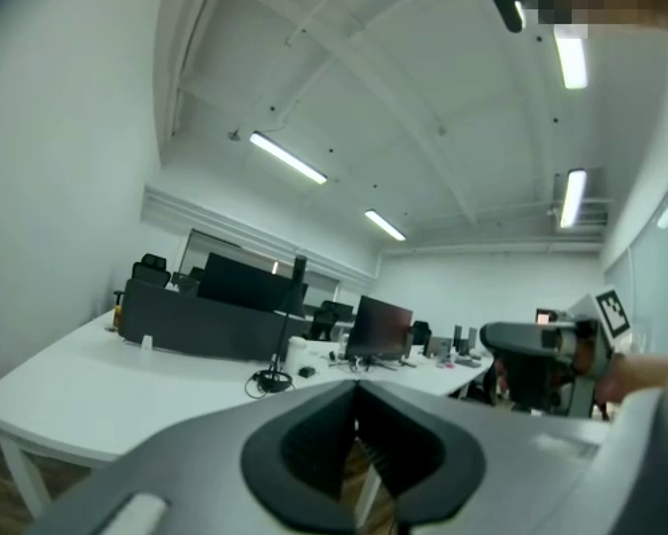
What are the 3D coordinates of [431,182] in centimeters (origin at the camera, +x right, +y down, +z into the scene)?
(169.1, -153.3, 321.1)

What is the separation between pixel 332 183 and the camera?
3.909m

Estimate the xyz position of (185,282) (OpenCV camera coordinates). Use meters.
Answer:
(-1.847, 0.161, 2.228)

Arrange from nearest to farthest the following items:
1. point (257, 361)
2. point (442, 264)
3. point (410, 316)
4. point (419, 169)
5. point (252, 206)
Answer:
point (257, 361) → point (410, 316) → point (419, 169) → point (252, 206) → point (442, 264)

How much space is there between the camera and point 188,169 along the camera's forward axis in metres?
2.924

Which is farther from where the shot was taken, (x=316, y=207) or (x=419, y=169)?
(x=316, y=207)

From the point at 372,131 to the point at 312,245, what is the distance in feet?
8.365

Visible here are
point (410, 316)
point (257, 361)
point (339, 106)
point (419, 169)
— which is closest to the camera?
point (257, 361)

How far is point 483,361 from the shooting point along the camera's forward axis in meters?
2.181

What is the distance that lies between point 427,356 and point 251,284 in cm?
197.5

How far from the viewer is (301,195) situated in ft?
14.043

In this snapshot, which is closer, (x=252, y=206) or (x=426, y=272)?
(x=252, y=206)

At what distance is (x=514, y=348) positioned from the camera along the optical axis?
0.467 ft

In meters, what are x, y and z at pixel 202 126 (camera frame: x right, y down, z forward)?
(-2.198, -2.366, 2.734)

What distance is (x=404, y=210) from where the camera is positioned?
165.86 inches

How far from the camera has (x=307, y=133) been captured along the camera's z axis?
2.821 metres

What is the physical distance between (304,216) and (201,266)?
2280 mm

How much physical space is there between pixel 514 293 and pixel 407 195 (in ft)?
9.396

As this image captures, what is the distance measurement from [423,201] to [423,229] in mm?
1090

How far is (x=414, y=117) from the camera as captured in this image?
210.7cm

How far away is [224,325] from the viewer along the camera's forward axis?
32.64 inches

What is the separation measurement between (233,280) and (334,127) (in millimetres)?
2710

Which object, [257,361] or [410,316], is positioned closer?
[257,361]
